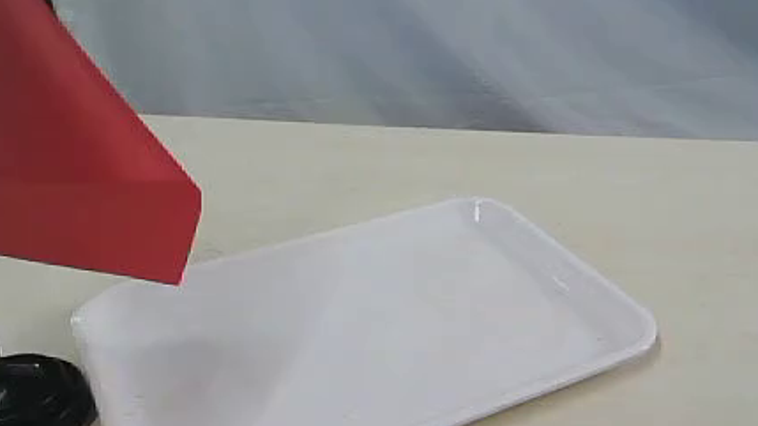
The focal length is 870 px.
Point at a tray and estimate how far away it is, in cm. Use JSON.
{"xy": [500, 319], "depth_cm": 46.8}
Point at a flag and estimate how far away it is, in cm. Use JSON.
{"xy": [43, 140], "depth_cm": 33.8}
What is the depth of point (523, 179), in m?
0.613
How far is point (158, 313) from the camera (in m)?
0.471
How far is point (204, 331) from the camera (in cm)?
46.0
